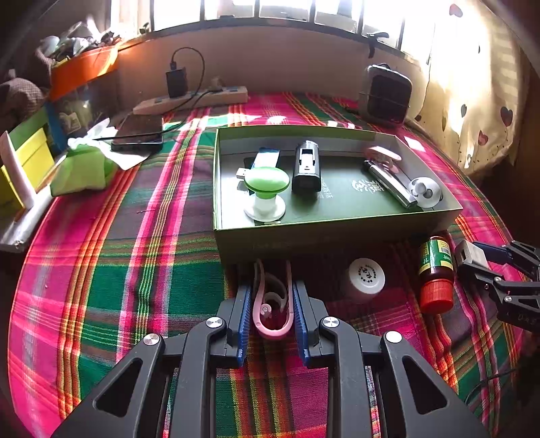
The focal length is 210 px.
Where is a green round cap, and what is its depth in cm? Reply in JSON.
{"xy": [269, 181], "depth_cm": 14.6}
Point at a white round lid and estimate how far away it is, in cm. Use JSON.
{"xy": [366, 274], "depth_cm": 11.9}
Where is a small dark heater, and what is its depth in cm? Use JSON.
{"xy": [385, 95], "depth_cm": 31.6}
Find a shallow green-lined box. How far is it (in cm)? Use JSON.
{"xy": [353, 212], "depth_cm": 17.8}
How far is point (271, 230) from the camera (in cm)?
11.7
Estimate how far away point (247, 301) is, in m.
0.097
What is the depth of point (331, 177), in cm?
21.0
